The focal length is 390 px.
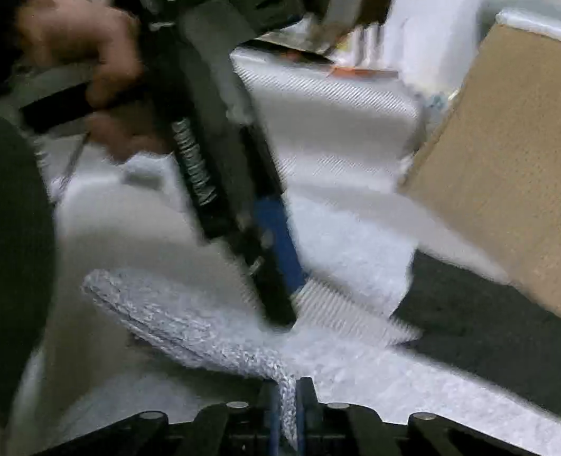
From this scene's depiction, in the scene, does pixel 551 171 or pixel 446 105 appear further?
pixel 446 105

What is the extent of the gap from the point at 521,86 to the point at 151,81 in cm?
54.9

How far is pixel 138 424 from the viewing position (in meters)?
0.08

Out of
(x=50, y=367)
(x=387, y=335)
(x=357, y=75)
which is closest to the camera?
(x=50, y=367)

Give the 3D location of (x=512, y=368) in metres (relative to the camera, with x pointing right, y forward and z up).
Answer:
(0.206, 0.286, -0.117)

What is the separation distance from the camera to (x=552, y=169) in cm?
44.1

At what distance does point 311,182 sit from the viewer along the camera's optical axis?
23.11 inches

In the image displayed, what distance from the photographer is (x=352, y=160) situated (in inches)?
23.81

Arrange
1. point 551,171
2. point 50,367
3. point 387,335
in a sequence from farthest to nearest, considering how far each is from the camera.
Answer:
point 551,171, point 387,335, point 50,367

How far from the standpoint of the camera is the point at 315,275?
0.36 m

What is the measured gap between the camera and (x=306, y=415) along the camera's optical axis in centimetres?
9.4

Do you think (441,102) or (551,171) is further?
(441,102)

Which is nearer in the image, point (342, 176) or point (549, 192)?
point (549, 192)

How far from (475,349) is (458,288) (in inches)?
3.87

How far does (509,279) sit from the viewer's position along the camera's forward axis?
466mm

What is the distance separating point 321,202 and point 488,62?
0.37 m

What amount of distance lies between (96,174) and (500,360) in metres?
0.49

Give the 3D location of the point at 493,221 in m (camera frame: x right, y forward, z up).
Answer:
(0.306, 0.508, 0.020)

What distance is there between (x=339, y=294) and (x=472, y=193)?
0.34m

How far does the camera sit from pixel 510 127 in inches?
19.69

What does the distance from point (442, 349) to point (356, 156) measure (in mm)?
374

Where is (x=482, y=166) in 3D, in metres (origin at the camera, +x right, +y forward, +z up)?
(0.302, 0.534, 0.103)

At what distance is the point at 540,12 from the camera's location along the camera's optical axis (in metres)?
0.46
